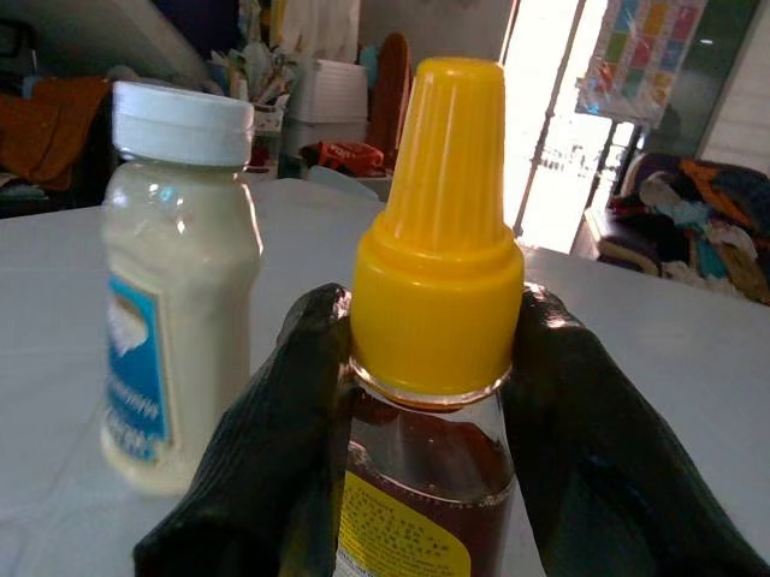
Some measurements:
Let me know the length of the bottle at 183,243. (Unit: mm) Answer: 134 millimetres
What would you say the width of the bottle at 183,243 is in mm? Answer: 44 millimetres
